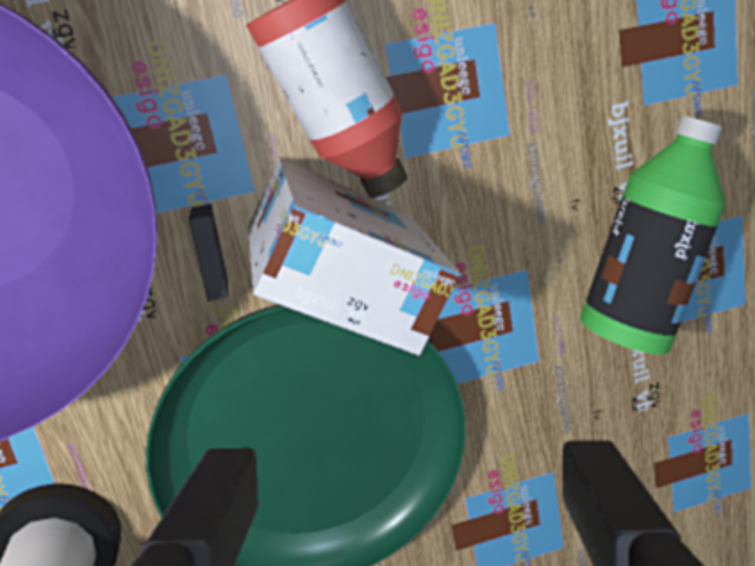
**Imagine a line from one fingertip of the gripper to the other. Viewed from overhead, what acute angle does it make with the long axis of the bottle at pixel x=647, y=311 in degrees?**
73 deg

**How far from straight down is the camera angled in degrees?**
23 deg

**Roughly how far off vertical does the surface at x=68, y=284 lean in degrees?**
47 deg

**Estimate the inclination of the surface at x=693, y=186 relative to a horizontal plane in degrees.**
37 deg

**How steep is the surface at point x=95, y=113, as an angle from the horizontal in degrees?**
53 deg

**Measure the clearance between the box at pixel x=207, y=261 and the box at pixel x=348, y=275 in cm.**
2 cm

